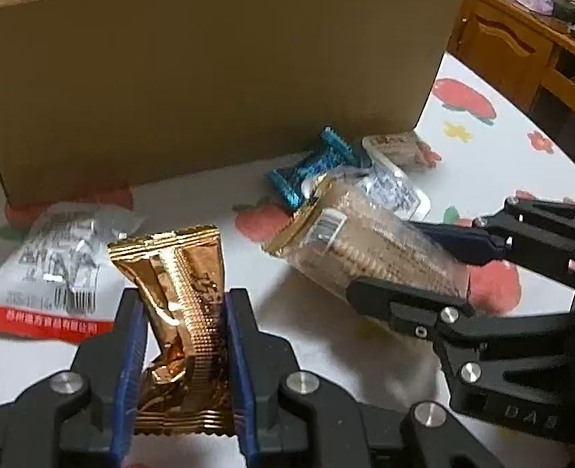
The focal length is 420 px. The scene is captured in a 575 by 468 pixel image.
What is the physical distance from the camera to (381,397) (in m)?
0.180

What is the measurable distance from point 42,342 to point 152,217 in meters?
0.092

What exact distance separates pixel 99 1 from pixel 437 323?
0.605ft

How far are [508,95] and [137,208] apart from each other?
1.399m

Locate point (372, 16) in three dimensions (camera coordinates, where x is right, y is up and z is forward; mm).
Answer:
(55, 122, 219)

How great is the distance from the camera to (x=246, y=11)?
18.0cm

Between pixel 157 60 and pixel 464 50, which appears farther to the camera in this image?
pixel 464 50

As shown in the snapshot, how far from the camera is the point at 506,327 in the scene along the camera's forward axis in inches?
5.30

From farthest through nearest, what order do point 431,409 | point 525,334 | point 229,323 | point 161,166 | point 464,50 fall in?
point 464,50, point 161,166, point 525,334, point 229,323, point 431,409

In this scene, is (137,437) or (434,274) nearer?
(137,437)

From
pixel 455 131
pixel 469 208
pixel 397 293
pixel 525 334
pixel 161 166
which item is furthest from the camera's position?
pixel 455 131

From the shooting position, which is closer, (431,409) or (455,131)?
(431,409)

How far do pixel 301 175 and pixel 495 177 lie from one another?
17.7cm

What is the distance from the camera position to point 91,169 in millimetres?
209

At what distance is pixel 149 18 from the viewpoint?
159mm

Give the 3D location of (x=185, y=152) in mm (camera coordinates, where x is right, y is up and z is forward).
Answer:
(-58, 47, 234)

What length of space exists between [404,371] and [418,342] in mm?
19

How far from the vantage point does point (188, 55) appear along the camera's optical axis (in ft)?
0.604

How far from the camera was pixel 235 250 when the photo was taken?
0.219 meters

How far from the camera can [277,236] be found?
0.190 metres

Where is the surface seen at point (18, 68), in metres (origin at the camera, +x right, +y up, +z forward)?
(-0.115, 0.072, 0.145)

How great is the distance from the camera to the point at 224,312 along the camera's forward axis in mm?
115
